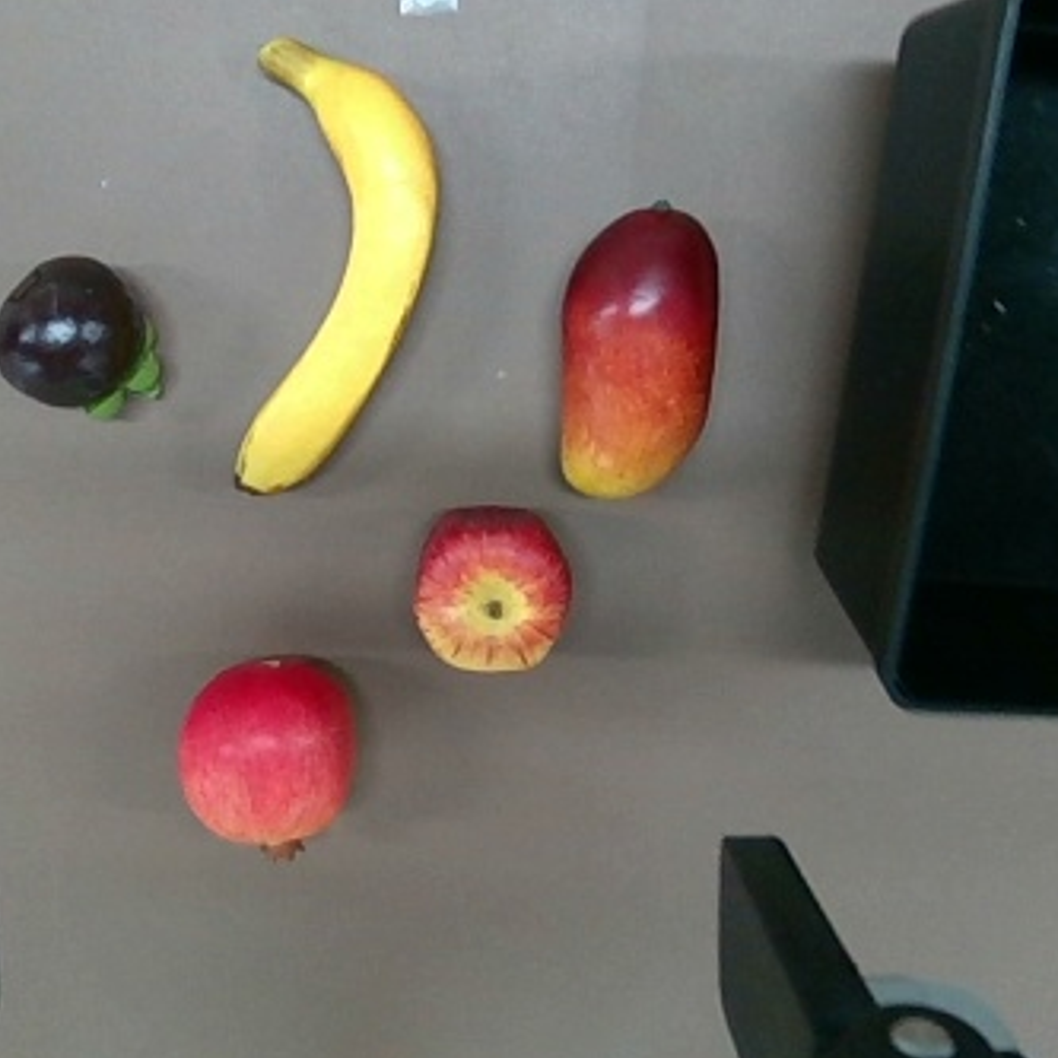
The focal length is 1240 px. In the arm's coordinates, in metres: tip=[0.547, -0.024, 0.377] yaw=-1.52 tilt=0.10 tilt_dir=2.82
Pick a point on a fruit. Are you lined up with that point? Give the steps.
Fruit: at (640, 309)
Spot straight below the gripper: (450, 388)
Offset right in the image ≈ 0.075 m
Offset up in the image ≈ 0.039 m
Image right, in the arm's axes = (cos(yaw), sin(yaw)) = (cos(-1.52), sin(-1.52)) = (0.051, -0.999)
Image up, in the arm's axes = (-sin(yaw), cos(yaw)) = (0.999, 0.051)
Move = offset right · image right + offset up · image up = 0.075 · (0.051, -0.999) + 0.039 · (0.999, 0.051) = (0.043, -0.073) m
New position = tip + move = (0.547, -0.024) + (0.043, -0.073) = (0.590, -0.097) m
Length of the move = √(0.043² + (-0.073)²) = 0.085 m
Lined up (within 0.02 m)? 0.085 ≥ 0.02, so no
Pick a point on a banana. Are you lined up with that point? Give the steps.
Banana: at (379, 138)
Spot straight below the gripper: (450, 388)
Offset right in the image ≈ -0.026 m
Offset up in the image ≈ 0.107 m
Image right, in the arm's axes = (cos(yaw), sin(yaw)) = (cos(-1.52), sin(-1.52)) = (0.051, -0.999)
Image up, in the arm's axes = (-sin(yaw), cos(yaw)) = (0.999, 0.051)
Move = offset right · image right + offset up · image up = -0.026 · (0.051, -0.999) + 0.107 · (0.999, 0.051) = (0.106, 0.031) m
New position = tip + move = (0.547, -0.024) + (0.106, 0.031) = (0.653, 0.007) m
Length of the move = √(0.106² + 0.031²) = 0.110 m
Lined up (within 0.02 m)? 0.110 ≥ 0.02, so no
